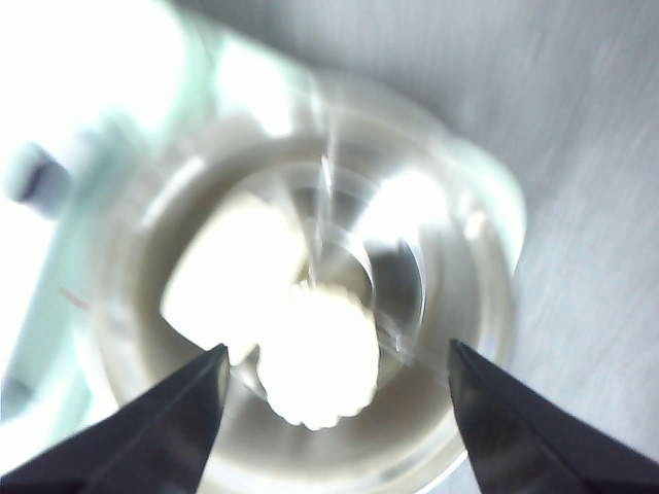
Work out how far the ridged bun at column 316, row 359 is from the camera's viewpoint. Round it.
~7 inches
Before grasping the smooth oblong bun at column 232, row 273, does the gripper need to go left?
yes
Looking at this photo, what's the depth of the smooth oblong bun at column 232, row 273? Round it.
~7 inches
